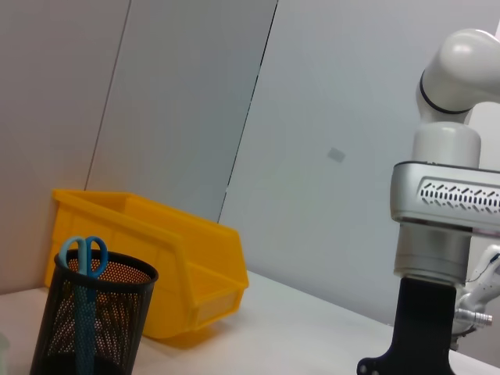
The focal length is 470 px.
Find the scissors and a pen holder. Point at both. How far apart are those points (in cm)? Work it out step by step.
Scissors: pixel (83, 300), depth ≈ 35.1 cm
Pen holder: pixel (94, 316), depth ≈ 35.6 cm
Difference across the image ≈ 1.5 cm
Depth difference = 35.6 - 35.1 = 0.5 cm
Straight-line distance = sqrt(difference across the image^2 + depth difference^2) = sqrt(1.5^2 + 0.5^2) = 1.6 cm
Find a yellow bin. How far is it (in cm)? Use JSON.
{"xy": [195, 253], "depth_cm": 63.0}
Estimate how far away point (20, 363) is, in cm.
40.8
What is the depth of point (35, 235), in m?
0.56
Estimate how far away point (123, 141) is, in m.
0.65
